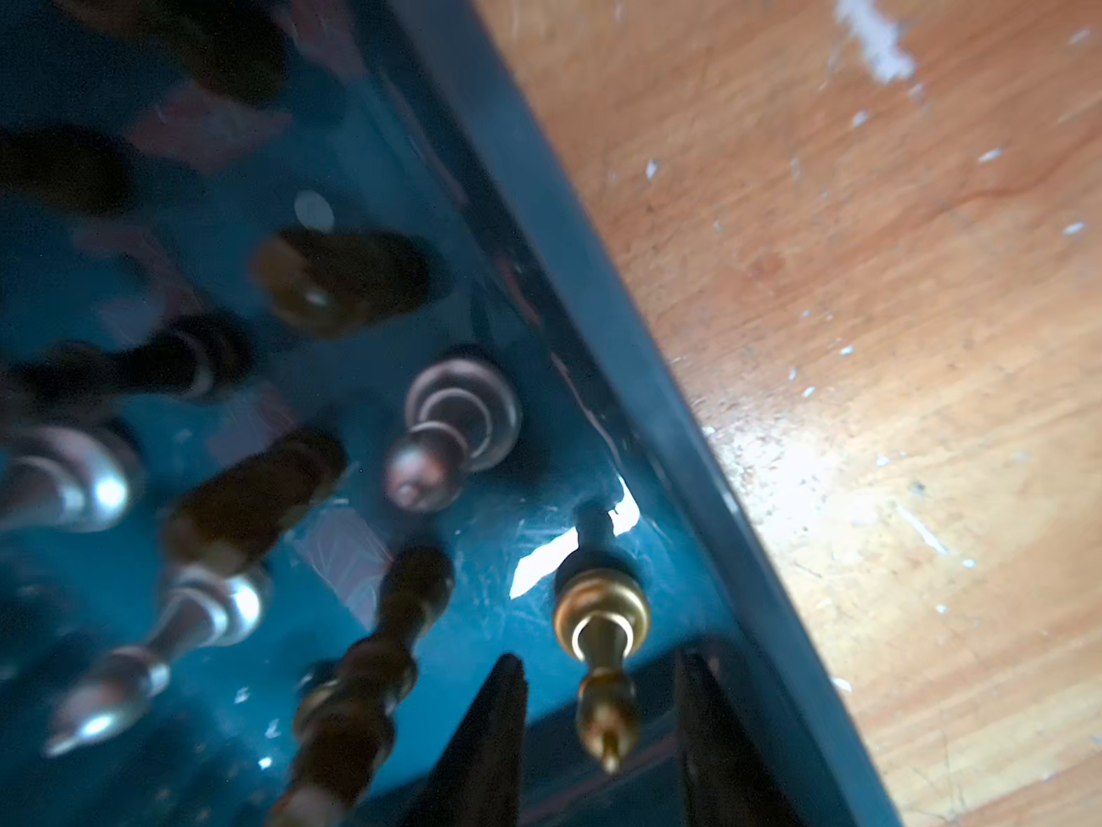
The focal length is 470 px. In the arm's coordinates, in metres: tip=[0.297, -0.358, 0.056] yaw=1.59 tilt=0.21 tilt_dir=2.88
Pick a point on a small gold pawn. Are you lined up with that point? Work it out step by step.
Small gold pawn: at (600, 619)
Spot straight below the gripper: (586, 595)
Gap right in the picture: about 0.003 m
Gap up in the picture: about -0.004 m
Picture right, in the arm's axes = (cos(yaw), sin(yaw)) = (cos(1.59), sin(1.59)) = (-0.019, 1.000)
Picture up, in the arm's axes = (-sin(yaw), cos(yaw)) = (-1.000, -0.019)
Move = gap right * picture right + gap up * picture up = 0.003 * (-0.019, 1.000) + (-0.004) * (-1.000, -0.019) = (0.004, 0.003) m
New position = tip + move = (0.297, -0.358) + (0.004, 0.003) = (0.301, -0.355) m
Length of the move = sqrt(0.004^2 + 0.003^2) = 0.005 m
Lined up (within 0.02 m)? 0.005 < 0.02, so yes
